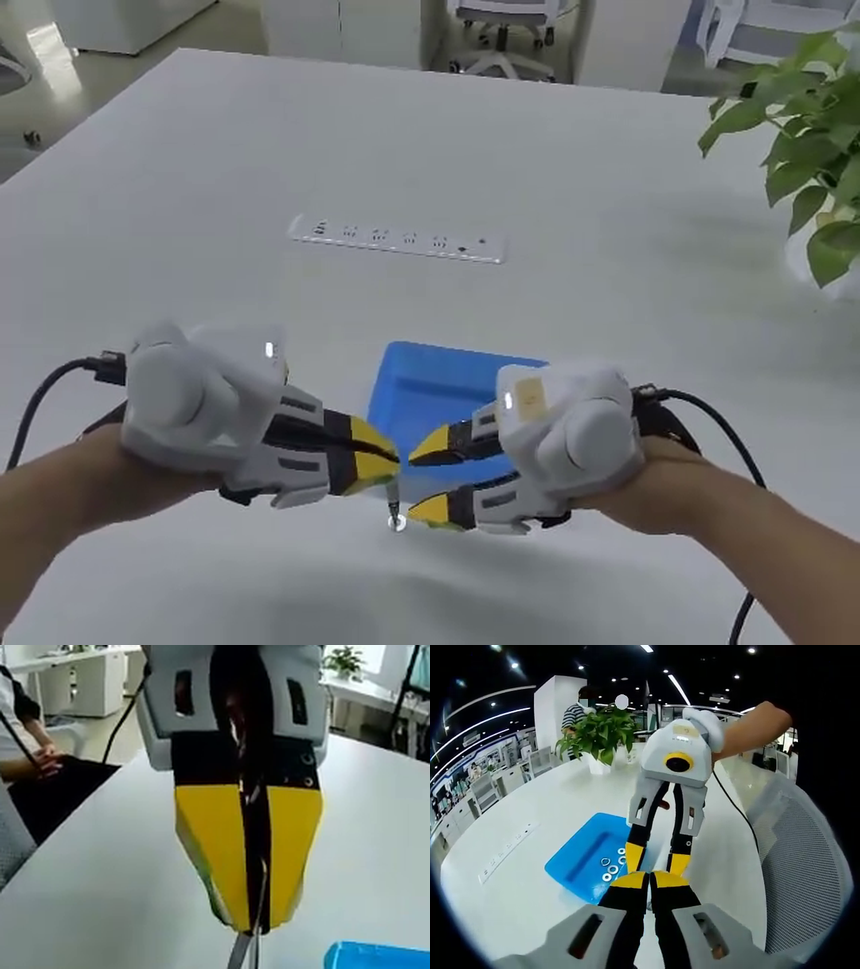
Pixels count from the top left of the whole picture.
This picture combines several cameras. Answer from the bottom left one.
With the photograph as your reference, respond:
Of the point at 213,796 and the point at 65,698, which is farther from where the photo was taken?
the point at 65,698

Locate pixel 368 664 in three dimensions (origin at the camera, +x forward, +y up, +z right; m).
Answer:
(3.415, 1.879, 1.858)

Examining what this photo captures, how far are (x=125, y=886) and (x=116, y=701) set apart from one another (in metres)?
3.51

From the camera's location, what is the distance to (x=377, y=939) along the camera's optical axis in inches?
8.27

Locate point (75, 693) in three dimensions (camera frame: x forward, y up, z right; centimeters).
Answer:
(320.4, 129.8, -156.4)

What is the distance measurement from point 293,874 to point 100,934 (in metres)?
0.16

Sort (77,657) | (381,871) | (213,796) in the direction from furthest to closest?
(77,657)
(381,871)
(213,796)

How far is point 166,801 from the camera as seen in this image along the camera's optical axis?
0.36 m

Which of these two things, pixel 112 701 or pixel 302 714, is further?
pixel 112 701

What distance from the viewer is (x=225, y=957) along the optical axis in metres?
0.19

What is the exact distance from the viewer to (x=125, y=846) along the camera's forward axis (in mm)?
283

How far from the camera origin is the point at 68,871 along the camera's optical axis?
0.813ft

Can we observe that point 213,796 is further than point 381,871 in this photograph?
No

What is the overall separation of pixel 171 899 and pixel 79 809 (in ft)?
0.55

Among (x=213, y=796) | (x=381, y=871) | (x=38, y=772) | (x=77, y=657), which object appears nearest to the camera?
(x=213, y=796)

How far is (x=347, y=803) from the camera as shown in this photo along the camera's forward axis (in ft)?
1.33

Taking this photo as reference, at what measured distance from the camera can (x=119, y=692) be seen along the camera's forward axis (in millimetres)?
3362

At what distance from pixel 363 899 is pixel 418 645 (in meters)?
1.82

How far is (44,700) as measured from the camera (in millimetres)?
3239

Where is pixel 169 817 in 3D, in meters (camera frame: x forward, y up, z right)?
(0.333, -0.010, -0.048)

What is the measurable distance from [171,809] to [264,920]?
0.849ft

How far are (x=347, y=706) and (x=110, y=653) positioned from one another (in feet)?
7.81

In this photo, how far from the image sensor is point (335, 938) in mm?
212
